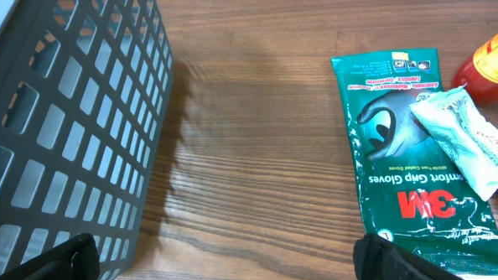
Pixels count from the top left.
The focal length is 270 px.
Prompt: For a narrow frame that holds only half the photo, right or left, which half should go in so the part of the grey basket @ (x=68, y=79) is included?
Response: Left.

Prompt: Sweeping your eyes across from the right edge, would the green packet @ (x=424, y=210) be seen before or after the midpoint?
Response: Before.

